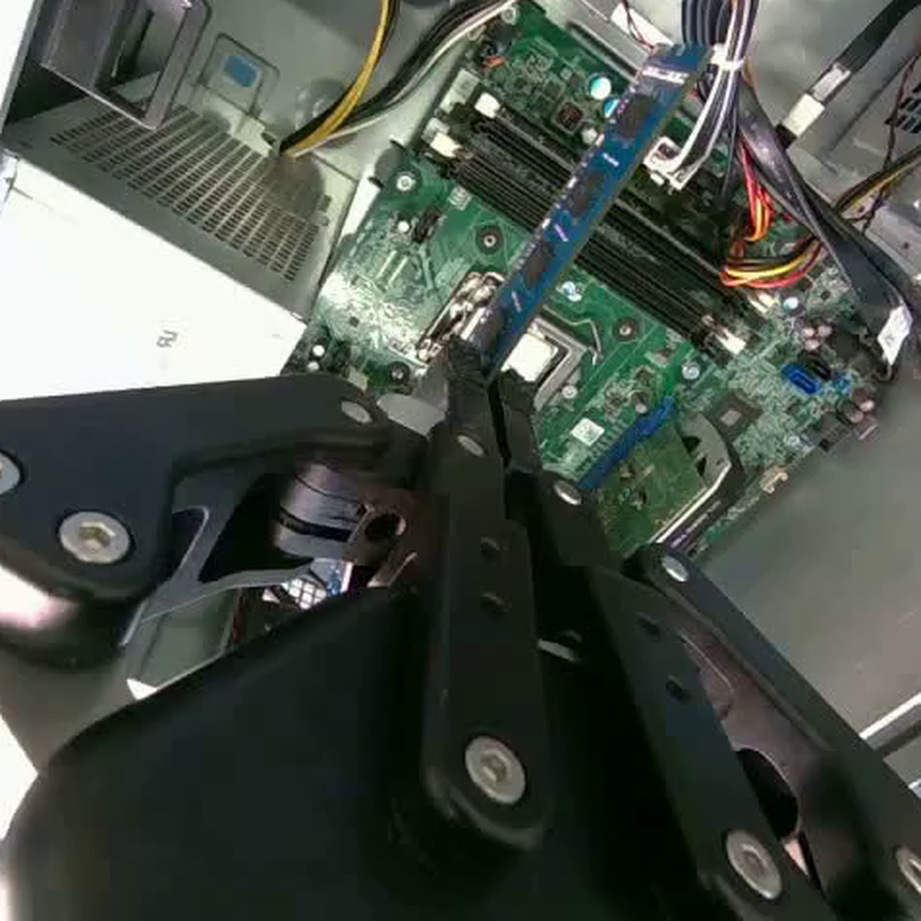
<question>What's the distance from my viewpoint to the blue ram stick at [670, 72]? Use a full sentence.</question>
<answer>Measured from the camera, the blue ram stick at [670, 72] is 15.5 cm away.</answer>
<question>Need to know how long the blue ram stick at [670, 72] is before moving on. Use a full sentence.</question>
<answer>In the real world, the longest dimension of the blue ram stick at [670, 72] is about 7.4 cm.</answer>
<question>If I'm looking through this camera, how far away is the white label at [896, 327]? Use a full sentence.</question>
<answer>The white label at [896, 327] lies at roughly 26.1 cm from the camera.</answer>
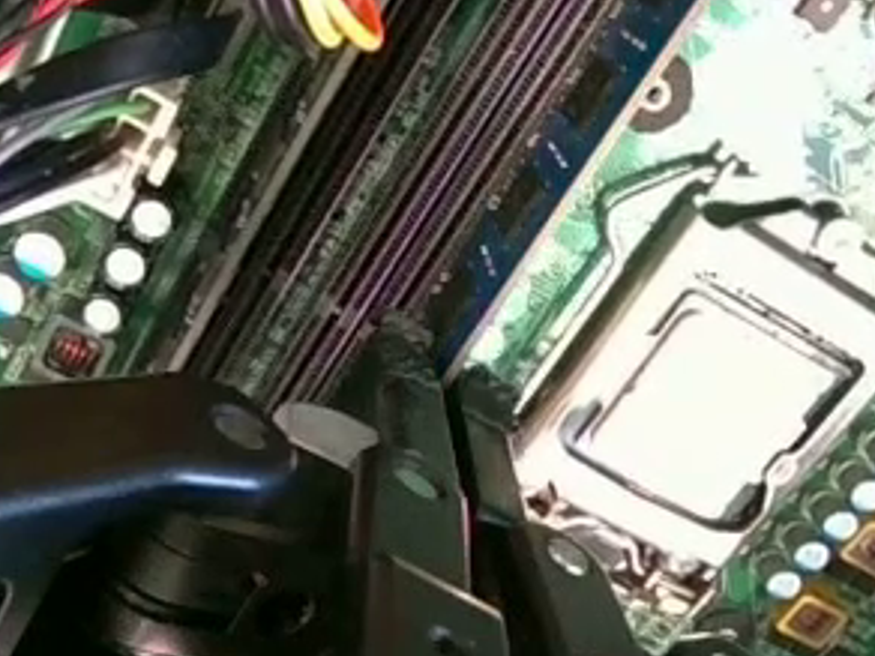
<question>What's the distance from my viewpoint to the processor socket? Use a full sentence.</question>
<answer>Measured from the camera, the processor socket is 19.2 cm away.</answer>
